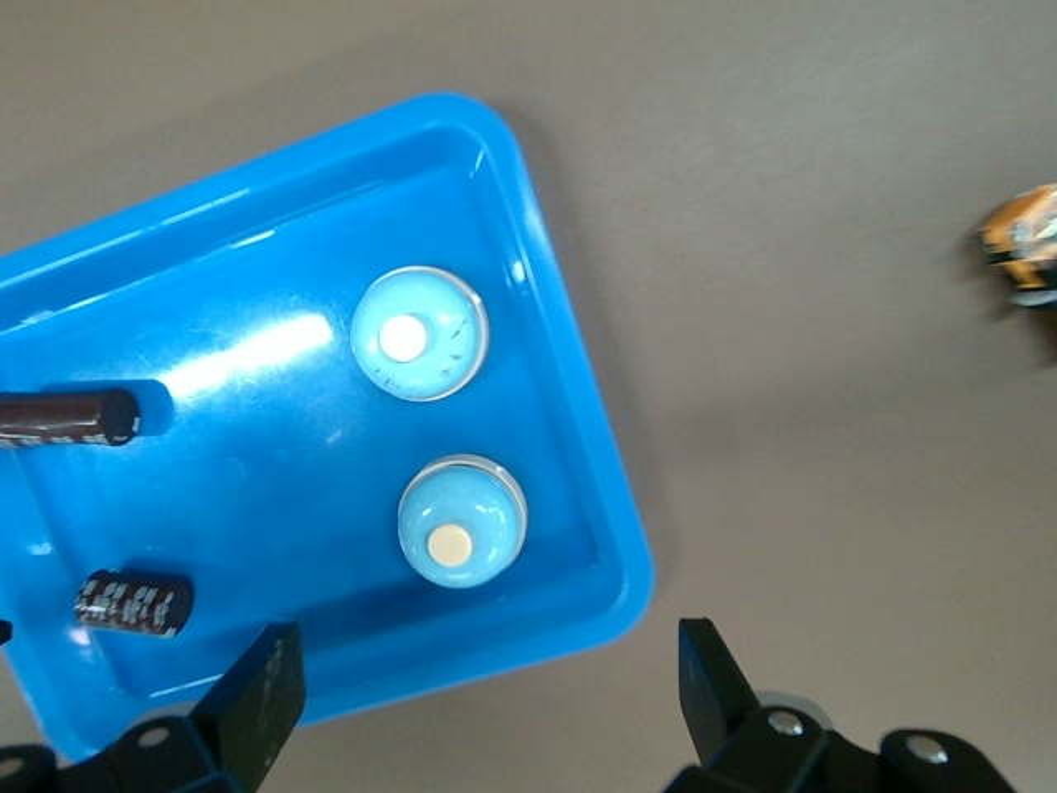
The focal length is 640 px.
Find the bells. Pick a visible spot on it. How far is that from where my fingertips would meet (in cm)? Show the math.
Where the fingertips would meet: pixel (490, 631), depth ≈ 16.4 cm
Bells: pixel (420, 334), depth ≈ 27.0 cm
Ahead = object depth - fingertip depth = 27.0 - 16.4 = 10.6 cm
Right of the fingertips ≈ -3.6 cm
Down from the fingertips ≈ -8.7 cm
Straight-line distance = sqrt(ahead^2 + right^2 + down^2) = sqrt(10.6^2 + (-3.6)^2 + (-8.7)^2) = 14.2 cm
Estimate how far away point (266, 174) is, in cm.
28.0
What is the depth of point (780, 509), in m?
0.319
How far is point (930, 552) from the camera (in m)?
0.317
